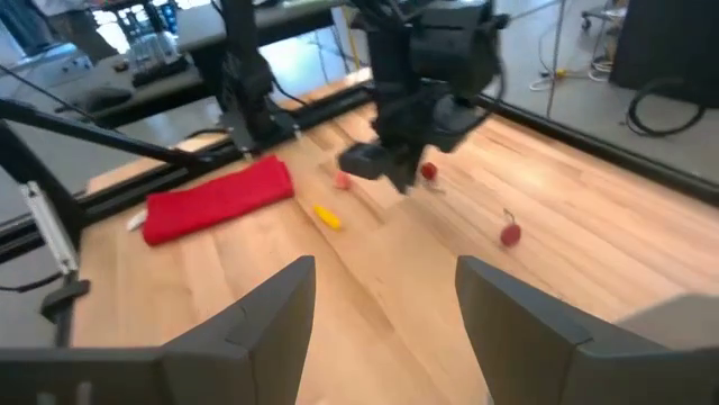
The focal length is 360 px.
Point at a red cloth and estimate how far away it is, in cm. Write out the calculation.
Position in the image: (183, 212)
Opposite edges: (145, 222), (289, 174)
Span in the image = √((289 - 145)² + (222 - 174)²) = 152 px
Physical span ≈ 23.7 cm
Distance from the camera = focal length × physical span / span in the image = 360 × 23.7 / 152 = 56.1 cm
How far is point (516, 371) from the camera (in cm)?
7.5
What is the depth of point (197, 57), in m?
0.906
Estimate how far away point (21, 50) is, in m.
4.400
